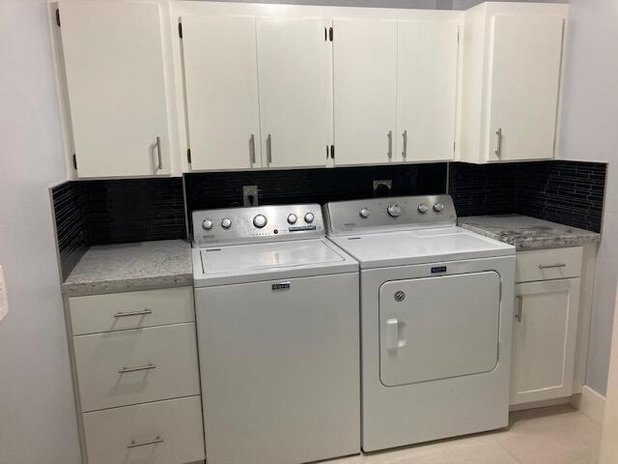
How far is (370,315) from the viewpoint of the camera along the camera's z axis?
7.00 ft

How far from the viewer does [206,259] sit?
2227 millimetres

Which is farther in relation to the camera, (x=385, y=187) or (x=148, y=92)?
(x=385, y=187)

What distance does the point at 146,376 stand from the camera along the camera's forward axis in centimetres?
203

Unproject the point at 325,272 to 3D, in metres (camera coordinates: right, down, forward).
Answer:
(0.07, 0.17, 2.06)

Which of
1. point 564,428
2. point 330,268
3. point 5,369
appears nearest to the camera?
point 5,369

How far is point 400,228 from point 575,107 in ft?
3.39

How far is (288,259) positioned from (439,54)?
127cm

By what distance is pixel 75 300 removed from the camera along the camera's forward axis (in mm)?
1928

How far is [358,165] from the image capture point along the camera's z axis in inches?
98.5

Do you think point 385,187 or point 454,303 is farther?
point 385,187

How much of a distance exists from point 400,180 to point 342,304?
1.08 metres

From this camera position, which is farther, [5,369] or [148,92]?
[148,92]

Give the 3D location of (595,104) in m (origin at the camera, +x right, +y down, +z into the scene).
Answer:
(1.34, -0.59, 2.32)

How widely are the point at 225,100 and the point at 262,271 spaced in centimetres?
82

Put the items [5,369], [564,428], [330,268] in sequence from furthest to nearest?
[564,428]
[330,268]
[5,369]

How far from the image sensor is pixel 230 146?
2.31 metres

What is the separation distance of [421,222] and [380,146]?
51 cm

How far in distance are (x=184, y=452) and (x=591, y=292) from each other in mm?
2072

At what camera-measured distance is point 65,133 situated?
210cm

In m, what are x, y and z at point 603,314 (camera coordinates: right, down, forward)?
(1.44, 0.40, 2.43)

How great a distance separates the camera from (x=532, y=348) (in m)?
2.44

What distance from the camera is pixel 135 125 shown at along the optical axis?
215cm
